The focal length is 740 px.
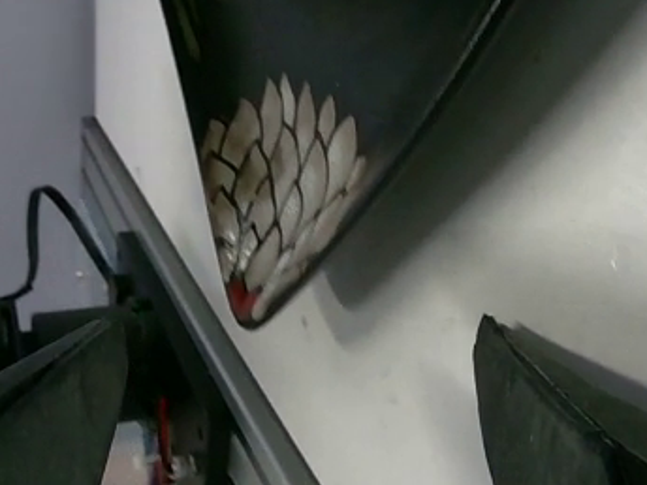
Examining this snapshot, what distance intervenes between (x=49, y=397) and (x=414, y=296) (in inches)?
3.69

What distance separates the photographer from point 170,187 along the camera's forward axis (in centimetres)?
38.8

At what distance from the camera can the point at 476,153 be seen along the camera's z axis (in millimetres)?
151

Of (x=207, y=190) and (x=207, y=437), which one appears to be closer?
(x=207, y=190)

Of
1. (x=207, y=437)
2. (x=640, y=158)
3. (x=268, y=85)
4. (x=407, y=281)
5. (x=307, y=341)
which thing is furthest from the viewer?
(x=207, y=437)

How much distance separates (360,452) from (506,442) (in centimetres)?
9.3

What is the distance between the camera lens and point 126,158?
48.9 centimetres

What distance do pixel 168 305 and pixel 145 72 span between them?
0.457 feet

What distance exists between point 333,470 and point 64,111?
0.480 metres

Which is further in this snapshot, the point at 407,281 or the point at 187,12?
the point at 187,12

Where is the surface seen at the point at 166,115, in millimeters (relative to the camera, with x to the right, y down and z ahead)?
(-82, -66, 384)

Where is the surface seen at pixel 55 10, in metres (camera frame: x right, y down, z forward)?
(-0.211, -0.182, 0.579)

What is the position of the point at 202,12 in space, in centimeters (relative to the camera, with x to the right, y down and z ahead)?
(-4.2, -7.9, 25.3)

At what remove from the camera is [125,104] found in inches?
18.74

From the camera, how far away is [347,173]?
174 millimetres

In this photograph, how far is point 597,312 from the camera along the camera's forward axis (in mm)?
124

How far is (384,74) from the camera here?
0.530ft

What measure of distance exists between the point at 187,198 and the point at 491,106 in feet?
0.767

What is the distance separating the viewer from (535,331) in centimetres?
13.9

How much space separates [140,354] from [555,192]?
0.272 meters

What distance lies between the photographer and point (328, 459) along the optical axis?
0.756 feet

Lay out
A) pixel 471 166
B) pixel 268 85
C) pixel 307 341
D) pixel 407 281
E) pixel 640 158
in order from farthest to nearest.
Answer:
1. pixel 307 341
2. pixel 268 85
3. pixel 407 281
4. pixel 471 166
5. pixel 640 158

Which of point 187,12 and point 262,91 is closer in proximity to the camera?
point 262,91
